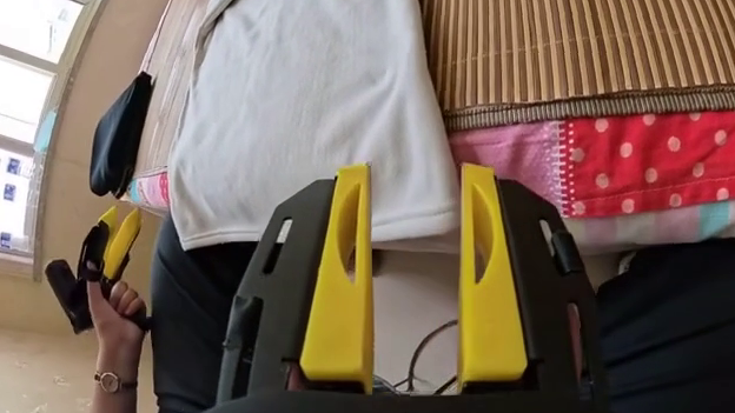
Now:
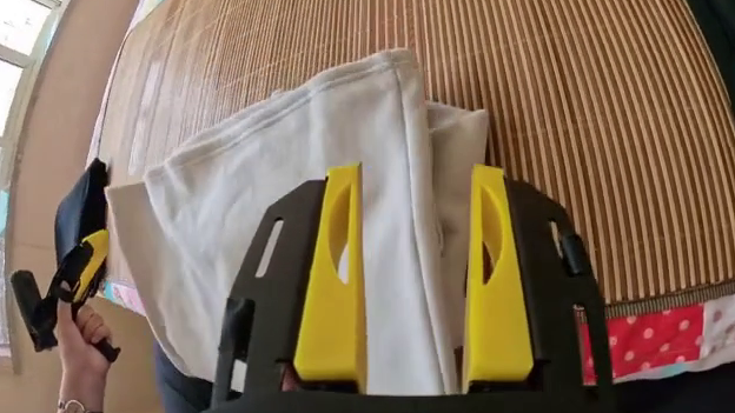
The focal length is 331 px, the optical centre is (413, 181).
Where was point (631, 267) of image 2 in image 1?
[643, 64]
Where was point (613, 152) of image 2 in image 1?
out of view
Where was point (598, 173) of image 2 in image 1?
out of view
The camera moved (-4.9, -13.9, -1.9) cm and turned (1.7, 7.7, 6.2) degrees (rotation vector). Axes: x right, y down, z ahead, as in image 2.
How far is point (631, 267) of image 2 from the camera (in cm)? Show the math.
In image 1: (643, 64)
Lens distortion: too large to triangulate
Estimated depth ~ 20.1 cm
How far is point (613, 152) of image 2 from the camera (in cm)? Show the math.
In image 1: out of view, so can't triangulate
Estimated depth ~ 22.4 cm
